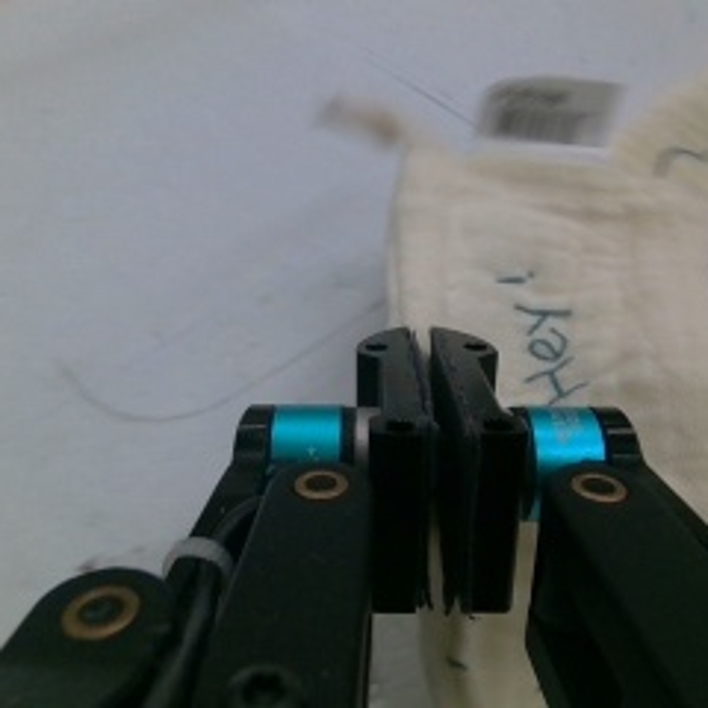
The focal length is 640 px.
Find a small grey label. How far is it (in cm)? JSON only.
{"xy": [550, 104], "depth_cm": 21.4}
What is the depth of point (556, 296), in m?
0.157
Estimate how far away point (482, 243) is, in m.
0.169
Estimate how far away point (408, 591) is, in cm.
8.1
